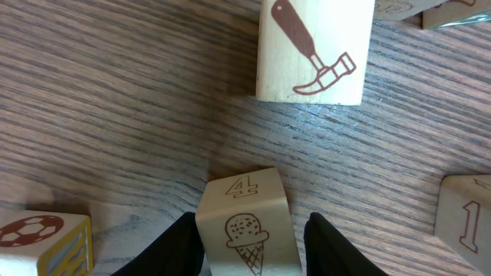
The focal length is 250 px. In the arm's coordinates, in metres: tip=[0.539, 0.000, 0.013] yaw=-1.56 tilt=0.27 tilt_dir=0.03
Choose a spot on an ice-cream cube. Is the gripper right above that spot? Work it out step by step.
Ice-cream cube: at (245, 222)
Going straight down, the gripper lands at: (243, 226)
Error right in the picture ≈ 0.000 m
Error up in the picture ≈ 0.009 m
Picture right, in the arm's axes = (cos(yaw), sin(yaw)) = (cos(-1.56), sin(-1.56)) = (0.011, -1.000)
Picture up, in the arm's axes = (-sin(yaw), cos(yaw)) = (1.000, 0.011)
Move = error right × picture right + error up × picture up = 0.000 × (0.011, -1.000) + 0.009 × (1.000, 0.011) = (0.009, 0.000) m
Goal = tip + move = (0.539, 0.000) + (0.009, 0.000) = (0.548, 0.000) m
Length of the move = √(0.009² + 0.000²) = 0.009 m
Lined up (within 0.02 m)? 0.009 < 0.02, so yes
